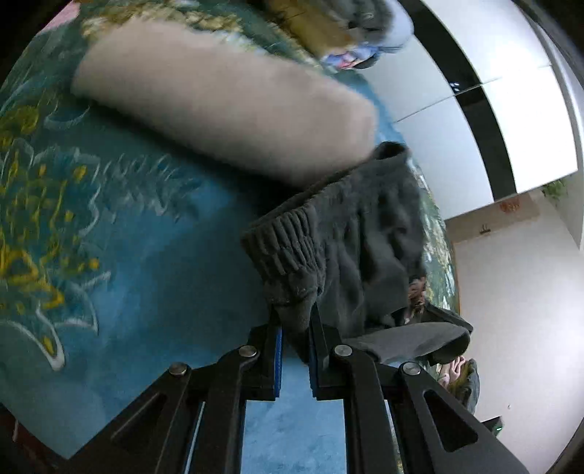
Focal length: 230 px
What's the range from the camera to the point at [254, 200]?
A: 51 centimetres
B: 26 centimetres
B
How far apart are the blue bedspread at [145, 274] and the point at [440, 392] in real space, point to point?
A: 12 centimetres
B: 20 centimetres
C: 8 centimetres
B
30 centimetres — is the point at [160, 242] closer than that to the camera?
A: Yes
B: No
A
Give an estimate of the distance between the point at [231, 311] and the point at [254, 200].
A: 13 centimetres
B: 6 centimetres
A
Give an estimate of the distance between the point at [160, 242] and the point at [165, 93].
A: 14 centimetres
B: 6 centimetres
A
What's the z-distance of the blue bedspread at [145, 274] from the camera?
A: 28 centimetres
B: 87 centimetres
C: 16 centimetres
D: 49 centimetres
C
